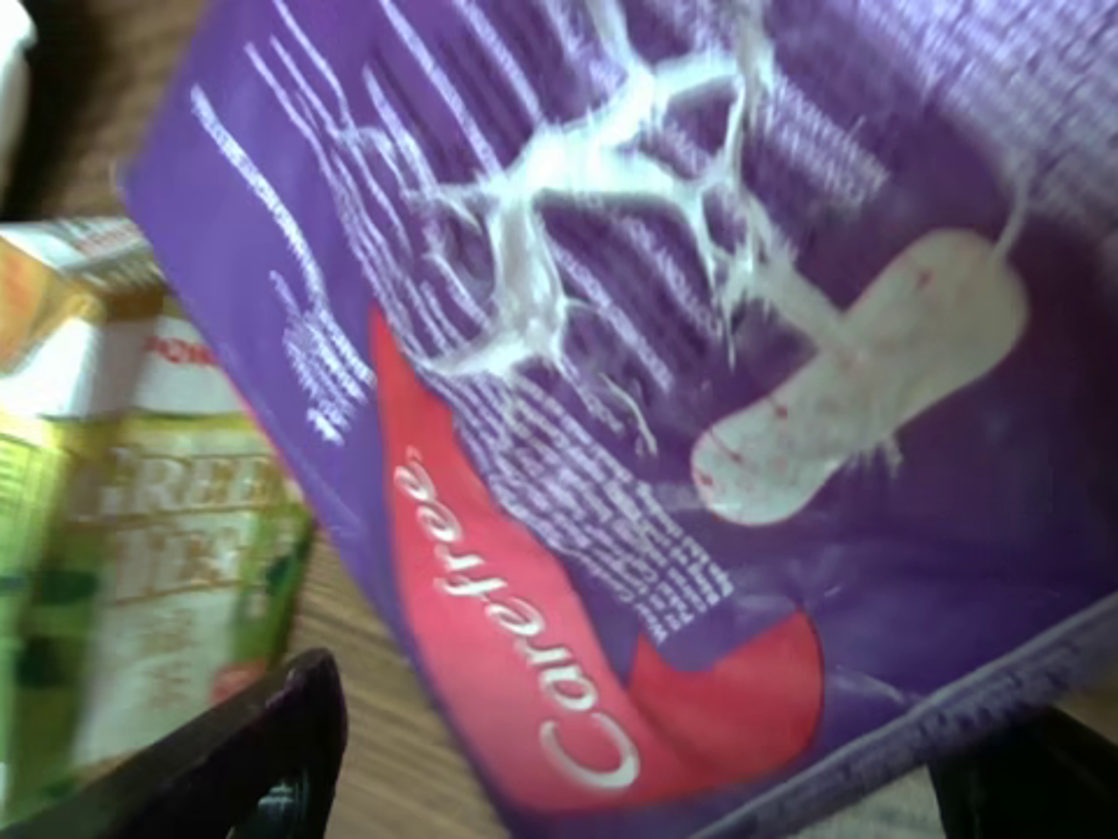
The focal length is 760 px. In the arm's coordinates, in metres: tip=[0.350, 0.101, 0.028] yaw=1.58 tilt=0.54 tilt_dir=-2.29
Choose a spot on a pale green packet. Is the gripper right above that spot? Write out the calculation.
Pale green packet: at (103, 537)
Going straight down, the gripper lands at: (629, 693)
Offset right in the image ≈ -0.104 m
Offset up in the image ≈ 0.009 m
Image right, in the arm's axes = (cos(yaw), sin(yaw)) = (cos(1.58), sin(1.58)) = (-0.009, 1.000)
Image up, in the arm's axes = (-sin(yaw), cos(yaw)) = (-1.000, -0.009)
Move = offset right · image right + offset up · image up = -0.104 · (-0.009, 1.000) + 0.009 · (-1.000, -0.009) = (-0.008, -0.104) m
Target = tip + move = (0.350, 0.101) + (-0.008, -0.104) = (0.342, -0.003) m
Distance to move = √((-0.008)² + (-0.104)²) = 0.104 m
Lined up (within 0.02 m)? 0.104 ≥ 0.02, so no
